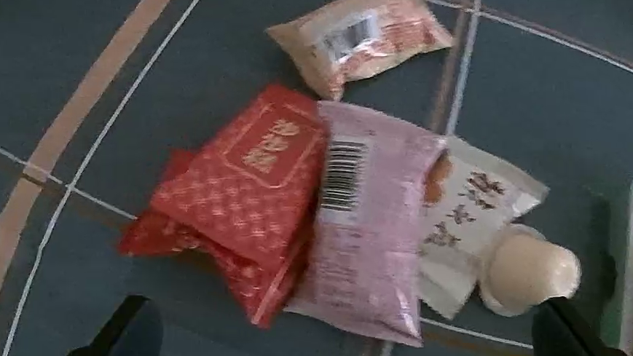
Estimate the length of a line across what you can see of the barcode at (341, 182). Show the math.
True span ≈ 3.3 cm
Endpoints: (335, 212), (350, 140)
Span in pixels = √((350 - 335)² + (212 - 140)²) = 74 px
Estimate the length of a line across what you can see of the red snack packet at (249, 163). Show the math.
True span ≈ 5.5 cm
Endpoints: (209, 143), (313, 196)
Span in pixels = √((313 - 209)² + (196 - 143)²) = 117 px
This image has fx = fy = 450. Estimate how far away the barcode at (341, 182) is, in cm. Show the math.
Distance from the camera = focal length × true span / span in pixels = 450 × 3.3 / 74 = 20.1 cm
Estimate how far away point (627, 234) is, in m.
0.205
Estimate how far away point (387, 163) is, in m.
0.194
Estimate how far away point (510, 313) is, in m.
0.210
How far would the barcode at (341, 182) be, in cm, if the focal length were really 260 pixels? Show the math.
Distance from the camera = focal length × true span / span in pixels = 260 × 3.3 / 74 = 11.6 cm
